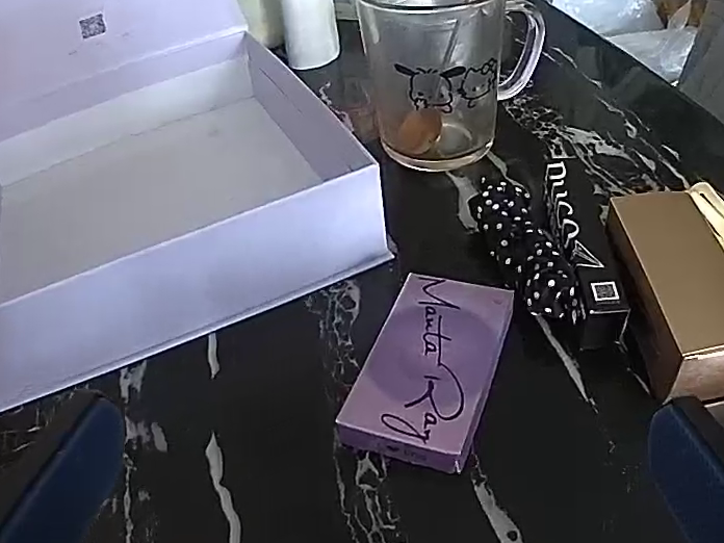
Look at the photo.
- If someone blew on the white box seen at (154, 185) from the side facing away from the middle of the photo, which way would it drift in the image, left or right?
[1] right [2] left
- [1]
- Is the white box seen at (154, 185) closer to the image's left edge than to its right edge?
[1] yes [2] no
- [1]
